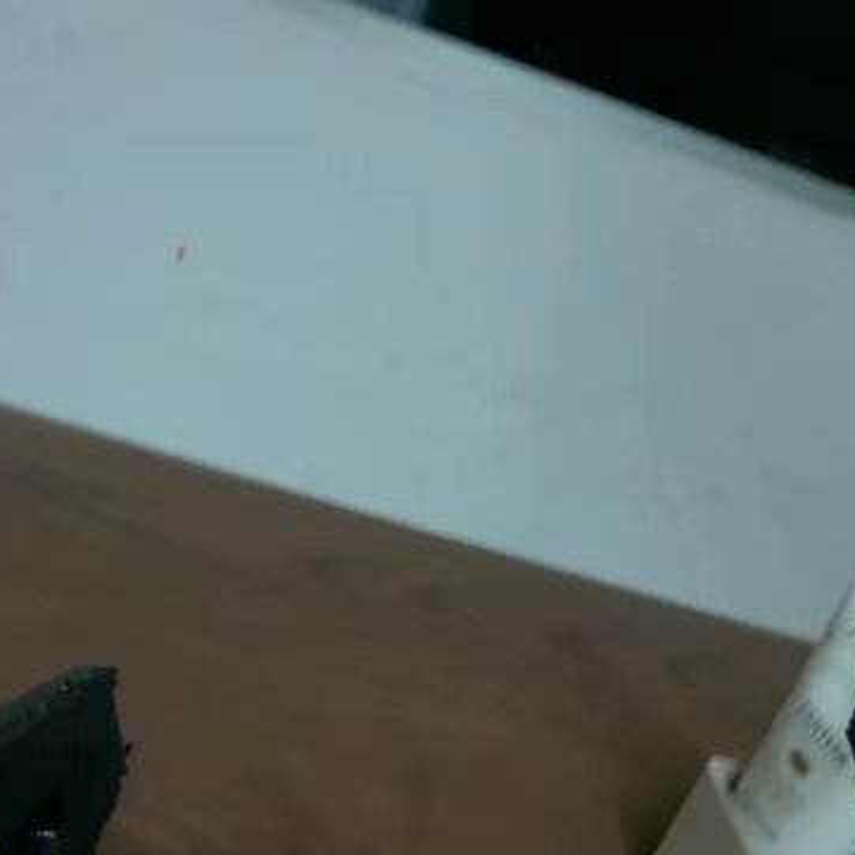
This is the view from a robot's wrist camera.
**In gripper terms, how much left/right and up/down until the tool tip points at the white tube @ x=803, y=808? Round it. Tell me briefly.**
The offset is 5in right and 8in down.

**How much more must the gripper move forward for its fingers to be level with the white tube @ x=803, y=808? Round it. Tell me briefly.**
6in from the fingertips.

